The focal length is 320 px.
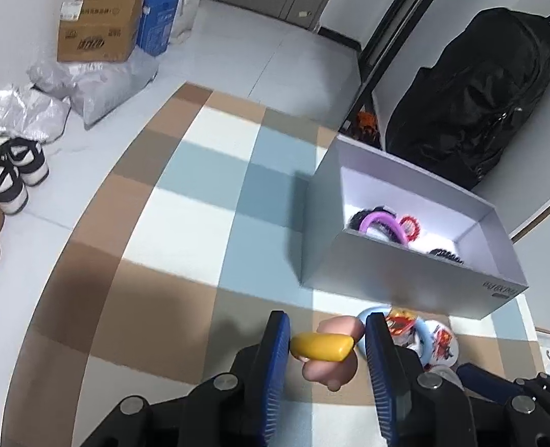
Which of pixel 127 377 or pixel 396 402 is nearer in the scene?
pixel 396 402

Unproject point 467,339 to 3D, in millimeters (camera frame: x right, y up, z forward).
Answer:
(161, -98, 218)

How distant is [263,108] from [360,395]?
0.295 m

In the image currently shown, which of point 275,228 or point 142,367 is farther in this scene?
point 275,228

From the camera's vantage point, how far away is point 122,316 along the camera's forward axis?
0.155 meters

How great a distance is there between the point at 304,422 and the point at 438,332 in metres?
0.129

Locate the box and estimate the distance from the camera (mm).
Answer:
(408,277), 190 mm

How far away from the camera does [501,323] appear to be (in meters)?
0.243

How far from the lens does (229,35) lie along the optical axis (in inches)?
61.15

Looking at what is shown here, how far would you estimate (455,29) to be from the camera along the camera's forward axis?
2.521 ft

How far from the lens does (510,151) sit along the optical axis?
0.469m

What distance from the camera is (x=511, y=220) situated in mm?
436

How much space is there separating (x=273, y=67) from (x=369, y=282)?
1.491 meters

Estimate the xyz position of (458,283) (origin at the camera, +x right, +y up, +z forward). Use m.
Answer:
(0.128, -0.042, 0.192)

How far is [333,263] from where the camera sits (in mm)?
184

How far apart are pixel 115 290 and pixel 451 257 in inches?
11.20

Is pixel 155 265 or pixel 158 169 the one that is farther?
pixel 158 169

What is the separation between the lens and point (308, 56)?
1.709 metres

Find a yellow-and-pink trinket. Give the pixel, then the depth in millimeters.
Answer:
(326, 354), 115 millimeters
